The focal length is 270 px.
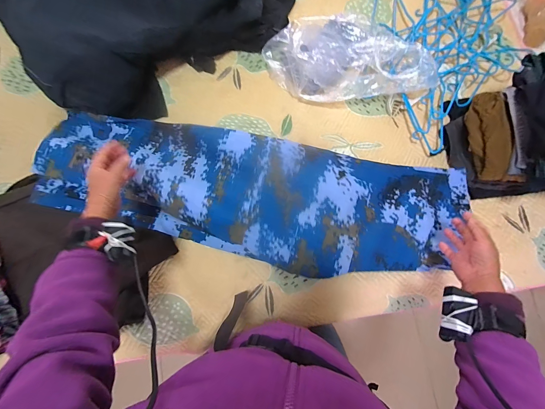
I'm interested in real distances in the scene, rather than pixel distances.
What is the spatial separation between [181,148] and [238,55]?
13.27 inches

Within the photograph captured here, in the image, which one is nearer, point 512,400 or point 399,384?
point 512,400

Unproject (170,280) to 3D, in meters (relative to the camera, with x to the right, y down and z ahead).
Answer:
(-0.242, 0.181, 0.646)

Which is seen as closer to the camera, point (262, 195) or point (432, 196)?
point (262, 195)

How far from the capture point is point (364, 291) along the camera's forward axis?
2.138 ft

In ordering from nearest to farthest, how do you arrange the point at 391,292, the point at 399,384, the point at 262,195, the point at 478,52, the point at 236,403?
1. the point at 236,403
2. the point at 262,195
3. the point at 391,292
4. the point at 478,52
5. the point at 399,384

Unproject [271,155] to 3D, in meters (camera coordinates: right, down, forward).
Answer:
(-0.002, -0.107, 0.601)

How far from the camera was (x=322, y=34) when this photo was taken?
73.0cm

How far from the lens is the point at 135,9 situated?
0.63 meters

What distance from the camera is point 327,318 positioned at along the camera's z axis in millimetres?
655

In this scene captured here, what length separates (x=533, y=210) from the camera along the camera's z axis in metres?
0.68

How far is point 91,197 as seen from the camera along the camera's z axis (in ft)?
1.46

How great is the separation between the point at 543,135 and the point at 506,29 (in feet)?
1.71

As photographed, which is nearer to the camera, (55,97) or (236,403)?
(236,403)

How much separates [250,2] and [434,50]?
0.51m

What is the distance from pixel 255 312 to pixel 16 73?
92.3cm

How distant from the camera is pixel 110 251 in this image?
0.40 metres

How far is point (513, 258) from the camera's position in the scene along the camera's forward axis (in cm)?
66.3

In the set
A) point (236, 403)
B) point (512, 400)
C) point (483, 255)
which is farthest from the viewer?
point (483, 255)

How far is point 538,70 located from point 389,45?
30.2 centimetres

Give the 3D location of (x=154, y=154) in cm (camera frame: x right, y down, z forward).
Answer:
(-29.0, -12.2, 67.0)

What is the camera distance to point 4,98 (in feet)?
2.52

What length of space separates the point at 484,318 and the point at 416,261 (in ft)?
0.78
